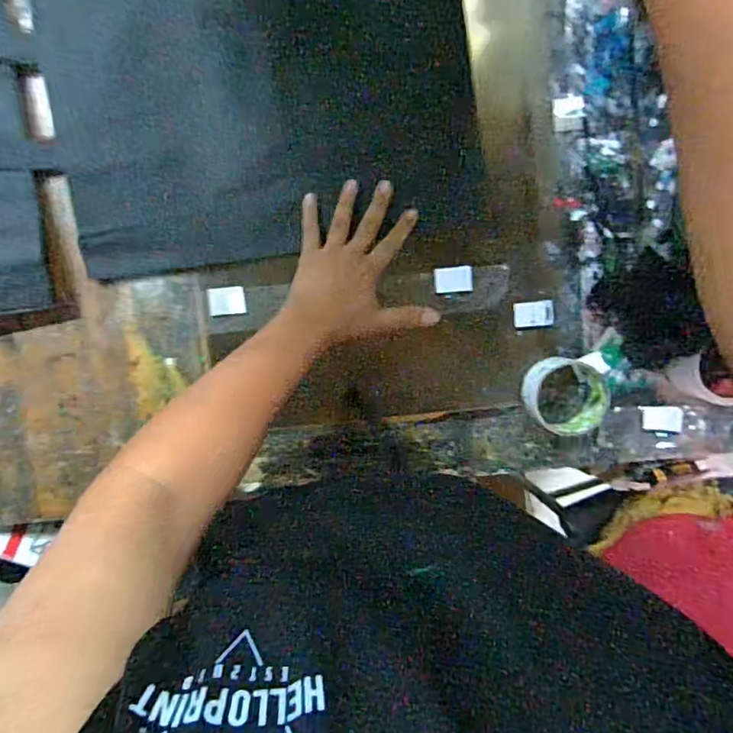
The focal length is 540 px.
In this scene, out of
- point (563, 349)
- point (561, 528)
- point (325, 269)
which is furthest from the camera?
point (561, 528)

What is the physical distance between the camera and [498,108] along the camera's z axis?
0.59 meters

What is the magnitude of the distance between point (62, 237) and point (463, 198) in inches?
17.59

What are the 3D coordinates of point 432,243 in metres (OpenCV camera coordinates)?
(0.074, -0.138, 0.606)

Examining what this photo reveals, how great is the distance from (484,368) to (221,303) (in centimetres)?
31.3

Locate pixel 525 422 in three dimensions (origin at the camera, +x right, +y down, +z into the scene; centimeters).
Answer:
(18.9, 6.7, 63.8)

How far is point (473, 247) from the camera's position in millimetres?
613

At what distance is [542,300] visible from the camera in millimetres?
618

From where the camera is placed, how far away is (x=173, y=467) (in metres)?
0.38

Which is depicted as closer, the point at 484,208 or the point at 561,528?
the point at 484,208

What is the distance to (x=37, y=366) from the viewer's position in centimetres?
61.9

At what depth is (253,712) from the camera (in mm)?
205

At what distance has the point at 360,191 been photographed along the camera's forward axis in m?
0.59

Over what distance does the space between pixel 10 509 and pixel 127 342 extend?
0.797 feet

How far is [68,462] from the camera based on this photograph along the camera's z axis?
0.63 m

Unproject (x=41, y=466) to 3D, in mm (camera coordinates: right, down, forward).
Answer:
(-380, 117, 629)

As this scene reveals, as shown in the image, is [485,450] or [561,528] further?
[561,528]

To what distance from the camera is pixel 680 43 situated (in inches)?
7.33

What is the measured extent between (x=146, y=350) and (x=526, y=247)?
449 millimetres

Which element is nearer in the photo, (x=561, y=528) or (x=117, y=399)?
(x=117, y=399)

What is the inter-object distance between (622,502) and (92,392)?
0.81 meters

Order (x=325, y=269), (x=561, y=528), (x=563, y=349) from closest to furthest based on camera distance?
(x=325, y=269) < (x=563, y=349) < (x=561, y=528)

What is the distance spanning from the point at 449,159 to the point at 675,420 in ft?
1.32
